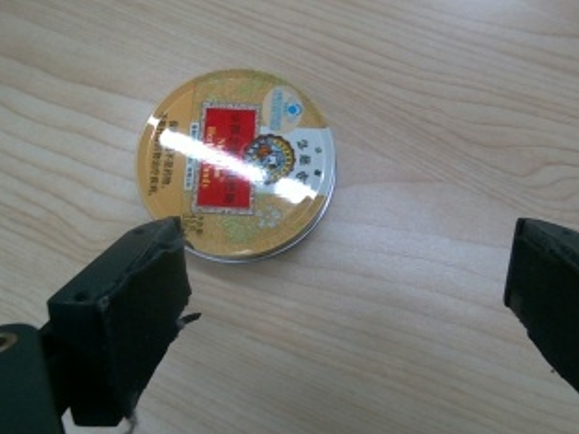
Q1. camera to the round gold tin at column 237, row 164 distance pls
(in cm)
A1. 14.1 cm.

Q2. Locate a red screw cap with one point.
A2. Not found.

